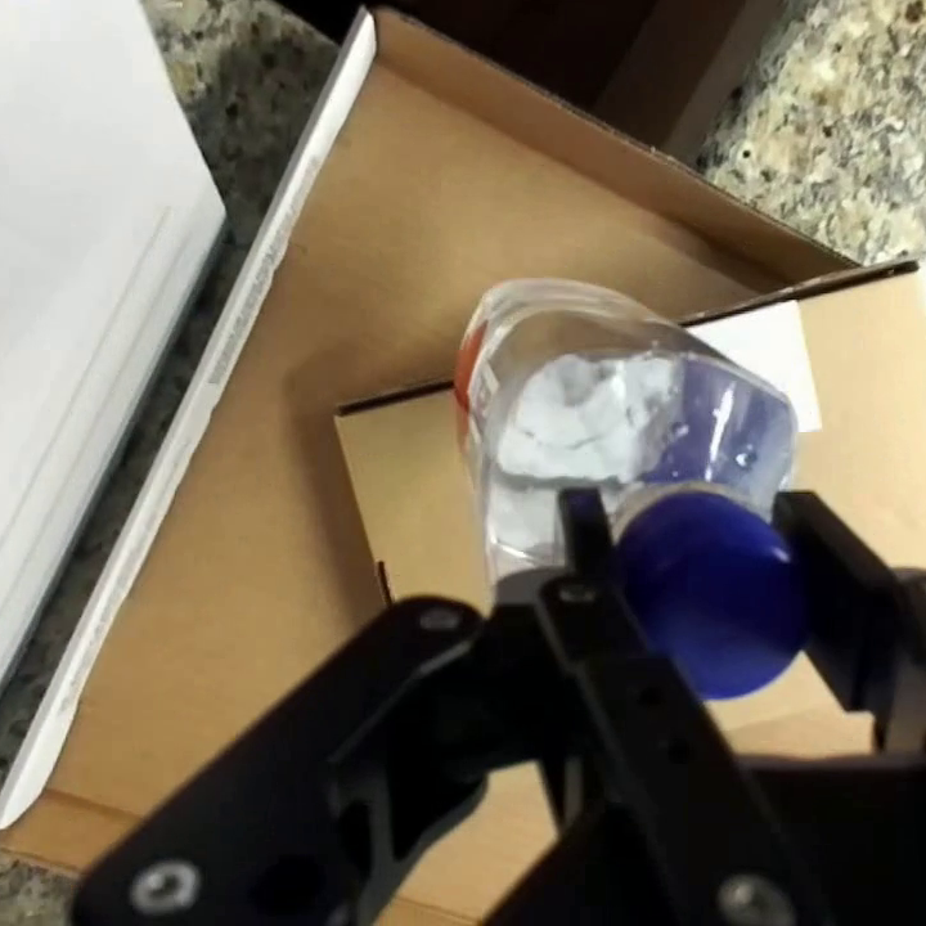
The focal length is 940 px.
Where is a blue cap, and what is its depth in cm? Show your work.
Pixel: (714, 592)
Edge pixels: (645, 510), (785, 667)
Size in the image = √((785 − 645)² + (667 − 510)²) = 210 px
Actual size ≈ 3.4 cm
Distance from the camera = focal length × actual size ÷ size in the image = 940 × 3.4 ÷ 210 = 15.2 cm
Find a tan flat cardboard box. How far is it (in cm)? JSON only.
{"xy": [897, 423], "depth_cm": 36.5}
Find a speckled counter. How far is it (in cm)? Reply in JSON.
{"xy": [844, 102], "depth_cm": 41.7}
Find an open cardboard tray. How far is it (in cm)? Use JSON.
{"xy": [265, 516], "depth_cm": 37.2}
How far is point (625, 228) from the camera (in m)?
0.399
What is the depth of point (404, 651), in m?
0.112
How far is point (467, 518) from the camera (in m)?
0.359
